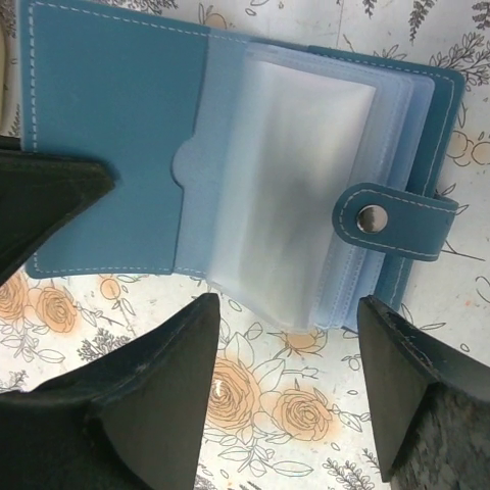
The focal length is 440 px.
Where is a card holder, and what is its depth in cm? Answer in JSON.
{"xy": [194, 114], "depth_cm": 16.5}
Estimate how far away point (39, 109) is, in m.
0.14
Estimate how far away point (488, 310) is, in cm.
16.4
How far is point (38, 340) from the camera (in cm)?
25.2
